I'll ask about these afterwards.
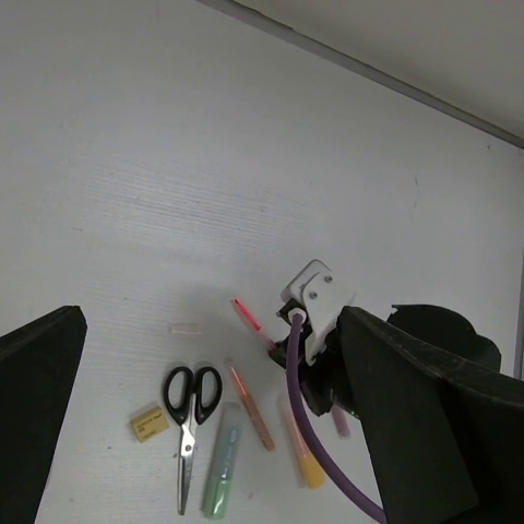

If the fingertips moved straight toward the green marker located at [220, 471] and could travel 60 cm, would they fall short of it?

no

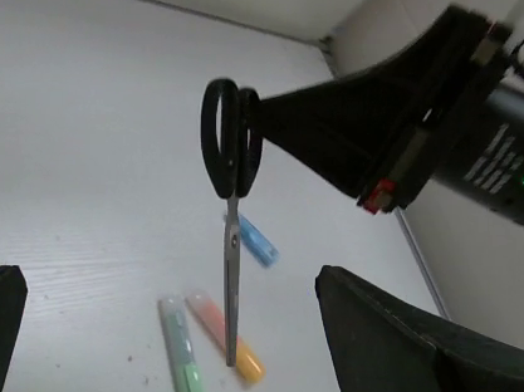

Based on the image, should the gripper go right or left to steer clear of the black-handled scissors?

left

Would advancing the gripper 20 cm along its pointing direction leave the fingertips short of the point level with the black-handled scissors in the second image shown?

no

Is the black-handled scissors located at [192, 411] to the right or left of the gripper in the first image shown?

left

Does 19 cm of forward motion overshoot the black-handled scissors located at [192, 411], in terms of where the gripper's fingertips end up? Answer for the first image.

yes

